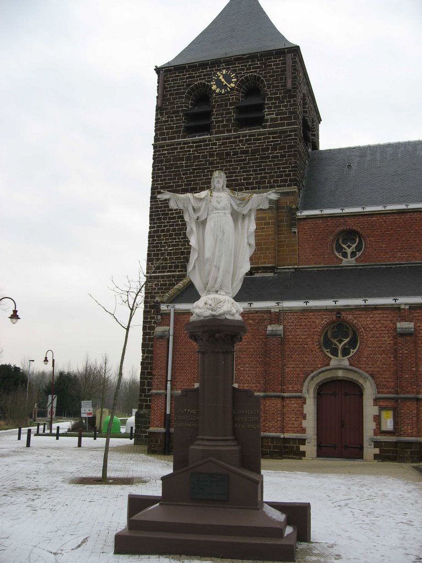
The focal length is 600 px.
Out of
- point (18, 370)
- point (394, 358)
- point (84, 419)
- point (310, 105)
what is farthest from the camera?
point (18, 370)

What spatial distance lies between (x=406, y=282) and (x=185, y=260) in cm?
941

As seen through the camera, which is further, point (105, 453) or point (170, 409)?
point (170, 409)

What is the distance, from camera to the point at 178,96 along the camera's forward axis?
28047 millimetres

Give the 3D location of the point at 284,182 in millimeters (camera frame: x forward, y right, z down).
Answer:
(25344, 3122, -4167)

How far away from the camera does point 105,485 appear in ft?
45.2

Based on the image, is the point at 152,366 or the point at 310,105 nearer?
the point at 152,366

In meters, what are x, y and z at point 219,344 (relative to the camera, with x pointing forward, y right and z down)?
(9.08, 0.13, 0.95)

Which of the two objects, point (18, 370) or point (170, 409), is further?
point (18, 370)

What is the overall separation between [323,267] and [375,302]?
3815 mm

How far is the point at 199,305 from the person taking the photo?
361 inches

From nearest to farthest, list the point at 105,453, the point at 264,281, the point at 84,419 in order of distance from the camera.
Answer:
the point at 105,453 → the point at 264,281 → the point at 84,419

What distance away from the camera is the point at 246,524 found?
778 cm

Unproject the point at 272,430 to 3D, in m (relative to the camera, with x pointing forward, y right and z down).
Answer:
(20.23, 2.09, 5.01)

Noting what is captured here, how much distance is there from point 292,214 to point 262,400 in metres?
8.12

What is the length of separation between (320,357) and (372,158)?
11.4 meters

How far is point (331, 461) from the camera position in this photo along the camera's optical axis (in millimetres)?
19547

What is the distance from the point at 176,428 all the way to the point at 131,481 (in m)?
6.02

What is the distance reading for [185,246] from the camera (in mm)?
26234

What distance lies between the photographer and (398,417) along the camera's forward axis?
1923cm

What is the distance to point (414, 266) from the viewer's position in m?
22.5

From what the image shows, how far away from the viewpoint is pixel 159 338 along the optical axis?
2216cm

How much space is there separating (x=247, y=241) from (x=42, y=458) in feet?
42.8
